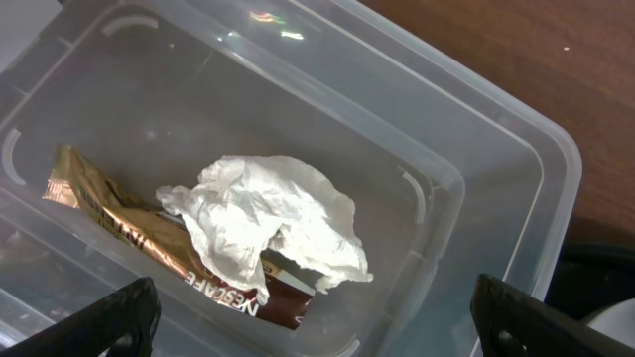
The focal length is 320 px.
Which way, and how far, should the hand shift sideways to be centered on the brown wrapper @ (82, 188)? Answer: left by 0.14 meters
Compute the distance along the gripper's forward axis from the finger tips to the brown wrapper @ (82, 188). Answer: 0.09 meters
